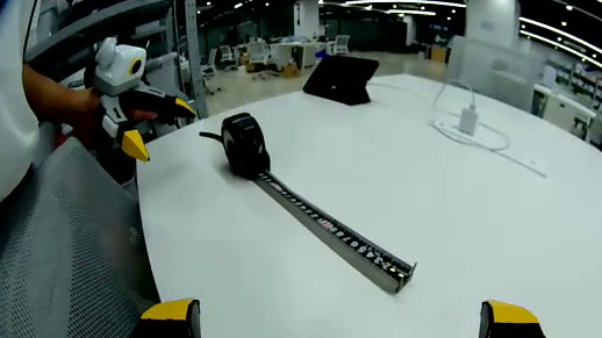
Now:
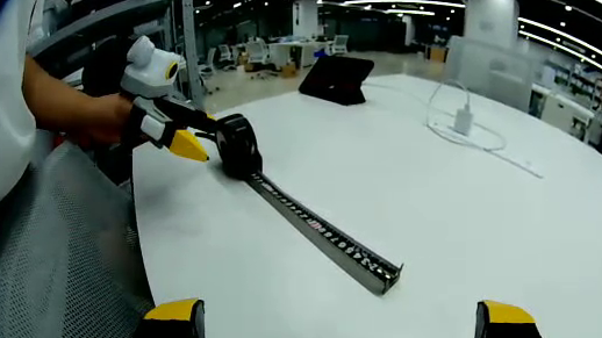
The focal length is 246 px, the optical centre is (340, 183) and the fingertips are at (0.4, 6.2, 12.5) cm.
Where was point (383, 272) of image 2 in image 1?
[397, 271]
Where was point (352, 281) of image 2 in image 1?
[365, 280]
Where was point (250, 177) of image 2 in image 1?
[258, 176]
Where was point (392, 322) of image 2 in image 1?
[401, 321]
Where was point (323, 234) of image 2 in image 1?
[335, 233]
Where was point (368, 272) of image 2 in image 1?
[382, 271]
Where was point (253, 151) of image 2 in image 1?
[261, 150]
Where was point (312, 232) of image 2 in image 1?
[322, 232]
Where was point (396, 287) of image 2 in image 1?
[410, 286]
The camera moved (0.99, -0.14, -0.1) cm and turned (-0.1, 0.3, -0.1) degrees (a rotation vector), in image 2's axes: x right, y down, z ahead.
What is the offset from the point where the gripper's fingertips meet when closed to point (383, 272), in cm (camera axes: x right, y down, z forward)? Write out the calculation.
In image 1: (397, 271)
Lens distortion: too large to triangulate
Estimated depth ~ 20.0 cm
Right of the camera ~ 3.7 cm
Down from the camera ~ 7.7 cm
From the fingertips = (right, down, depth) - fingertips = (3.7, 7.7, 20.0) - (0.4, 6.2, 12.5) = (3.3, 1.5, 7.5) cm
Is that point where the fingertips would close? no
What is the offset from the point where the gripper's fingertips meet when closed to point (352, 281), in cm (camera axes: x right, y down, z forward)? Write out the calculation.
In image 1: (365, 280)
Lens distortion: small
Without the rotation = (365, 280) rotated by (0.1, -0.3, 0.1) degrees = (364, 279)
Disparity in x = 364 - 352 = 12 px
Pixels from centre = 364 - 340 = 24 px
Depth = (focal length * move right - pixels from centre * move ahead) / disparity = (246 * 0.99 - 24 * (-0.1)) / 12 = (243.54 - (-2.4)) / 12 = 245.94 / 12 = 20.5 cm
Right of the camera ~ 1.1 cm
Down from the camera ~ 8.7 cm
From the fingertips = (right, down, depth) - fingertips = (1.1, 8.7, 20.5) - (0.4, 6.2, 12.5) = (0.7, 2.5, 8.0) cm
Is that point where the fingertips would close? no
